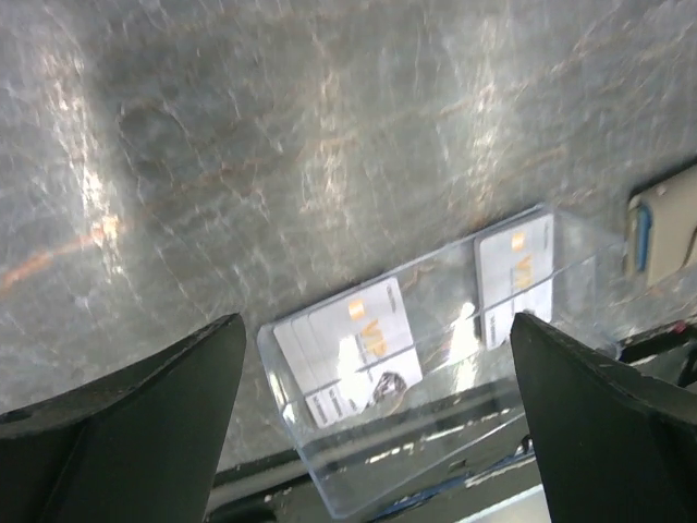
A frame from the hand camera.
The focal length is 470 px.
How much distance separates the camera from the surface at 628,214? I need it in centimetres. 32.0 cm
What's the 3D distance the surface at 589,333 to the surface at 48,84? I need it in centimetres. 37.7 cm
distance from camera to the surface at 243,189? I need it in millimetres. 221 mm
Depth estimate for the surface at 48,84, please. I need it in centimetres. 18.1 cm
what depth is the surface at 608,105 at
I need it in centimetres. 27.3 cm
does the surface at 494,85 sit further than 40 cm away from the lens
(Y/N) N
